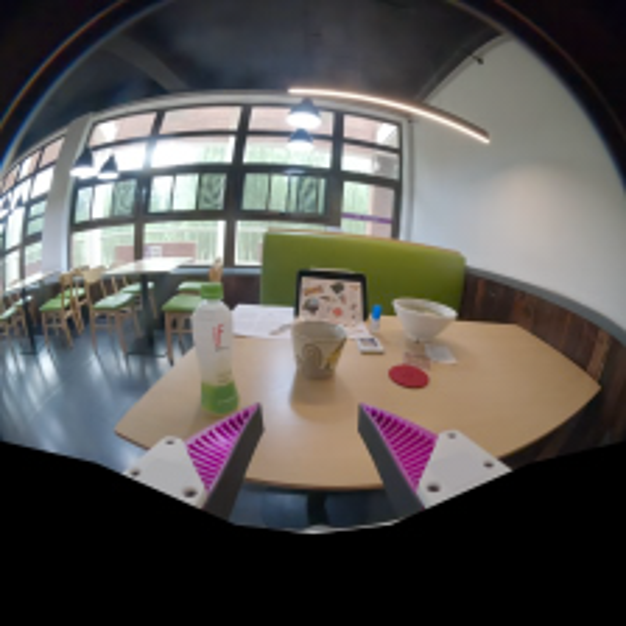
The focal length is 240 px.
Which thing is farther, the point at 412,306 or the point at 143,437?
the point at 412,306

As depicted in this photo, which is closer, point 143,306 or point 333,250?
point 333,250

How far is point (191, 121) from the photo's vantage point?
2.273 m

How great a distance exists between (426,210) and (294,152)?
6.156 ft

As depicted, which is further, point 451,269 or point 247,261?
point 247,261

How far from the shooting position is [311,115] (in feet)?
5.127

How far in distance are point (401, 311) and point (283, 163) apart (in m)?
3.005

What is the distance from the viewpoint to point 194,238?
9.549ft

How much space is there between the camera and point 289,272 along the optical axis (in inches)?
54.00

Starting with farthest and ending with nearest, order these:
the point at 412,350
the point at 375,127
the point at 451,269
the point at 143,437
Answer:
the point at 375,127, the point at 451,269, the point at 412,350, the point at 143,437

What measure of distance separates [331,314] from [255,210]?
264.0 centimetres

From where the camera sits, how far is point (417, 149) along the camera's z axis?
247.3 cm

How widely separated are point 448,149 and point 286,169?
2.050m

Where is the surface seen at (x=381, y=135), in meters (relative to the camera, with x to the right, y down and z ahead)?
(1.009, -2.617, 2.816)

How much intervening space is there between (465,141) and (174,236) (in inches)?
141.66

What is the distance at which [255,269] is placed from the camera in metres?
3.063

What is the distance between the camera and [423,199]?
2553 millimetres

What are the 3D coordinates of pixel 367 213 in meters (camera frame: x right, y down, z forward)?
(0.754, -1.371, 3.171)

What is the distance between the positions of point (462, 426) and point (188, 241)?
342.5cm

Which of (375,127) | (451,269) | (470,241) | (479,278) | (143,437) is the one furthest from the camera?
(375,127)

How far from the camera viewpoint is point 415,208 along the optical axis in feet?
9.185

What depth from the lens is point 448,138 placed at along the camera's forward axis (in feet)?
5.693

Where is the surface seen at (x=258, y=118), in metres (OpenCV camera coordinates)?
(-0.762, -2.683, 2.522)
